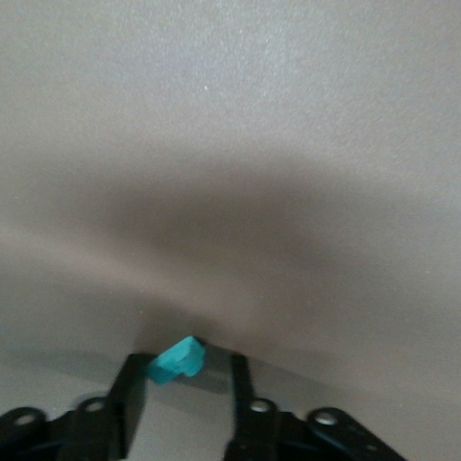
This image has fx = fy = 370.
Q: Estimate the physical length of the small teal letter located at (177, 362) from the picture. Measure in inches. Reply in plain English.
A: Looks like 1.0 inches.
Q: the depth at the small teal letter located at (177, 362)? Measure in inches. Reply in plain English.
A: 5.6 inches.
